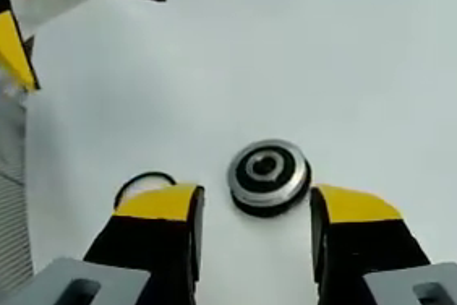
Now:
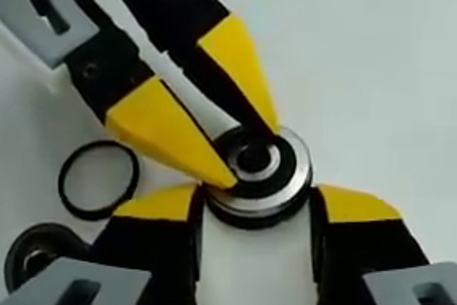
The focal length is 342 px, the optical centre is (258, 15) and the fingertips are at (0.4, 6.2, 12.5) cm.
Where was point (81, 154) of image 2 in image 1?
[130, 186]
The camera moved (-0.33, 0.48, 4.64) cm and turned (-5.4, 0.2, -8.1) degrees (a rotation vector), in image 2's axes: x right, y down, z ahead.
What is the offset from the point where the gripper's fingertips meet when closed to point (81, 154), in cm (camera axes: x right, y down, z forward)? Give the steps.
In image 1: (130, 186)
Lens distortion: too large to triangulate
Depth ≈ 14.8 cm
Right of the camera ≈ -9.0 cm
Down from the camera ≈ 7.2 cm
From the fingertips = (right, down, depth) − fingertips = (-9.0, 7.2, 14.8) − (0.4, 6.2, 12.5) = (-9.4, 1.0, 2.3) cm
Is that point where the fingertips would close? no
